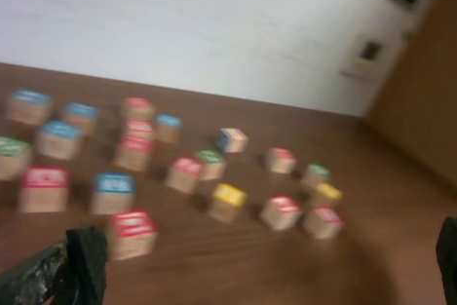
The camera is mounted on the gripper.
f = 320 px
Q: What's the sideways correction so the jaws line up with the cube located at (2,155)? (in inches)
A: 9.7 in to the left.
Q: What's the sideways correction so the jaws line up with the blue-edged block located at (112,182)? (in inches)
A: 6.0 in to the left.
Q: Would a 20 in advance of the TCP along its approach vector fall short of the blue-edged block located at (112,182)? (Y/N)
A: N
